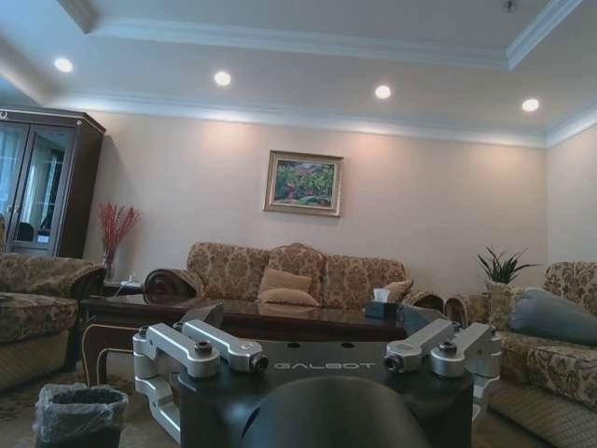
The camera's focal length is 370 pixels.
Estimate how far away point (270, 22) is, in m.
2.879
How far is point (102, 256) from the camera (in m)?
3.712
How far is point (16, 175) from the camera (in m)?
3.392
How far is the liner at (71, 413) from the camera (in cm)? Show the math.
Physical size ≈ 23.6 cm
Opposite edges: (35, 413), (124, 413)
Size in the image = 124 - 35 = 89 px
Depth = focal length * physical size / size in the image = 370 * 23.6 / 89 = 98.1 cm
